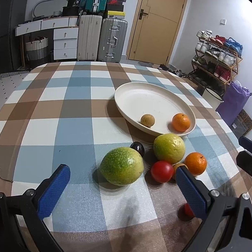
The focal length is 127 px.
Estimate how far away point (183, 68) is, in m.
2.079
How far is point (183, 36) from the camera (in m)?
1.849
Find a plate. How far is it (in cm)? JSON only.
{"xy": [126, 97], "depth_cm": 30.1}
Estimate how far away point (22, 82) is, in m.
0.296
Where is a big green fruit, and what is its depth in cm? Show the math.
Pixel: (121, 166)
Endpoints: (107, 180), (137, 151)
Apparent span = √((137 − 107)² + (180 − 151)²) = 42 px
True span ≈ 4.8 cm
Depth = focal length × true span ÷ apparent span = 127 × 4.8 ÷ 42 = 14.5 cm
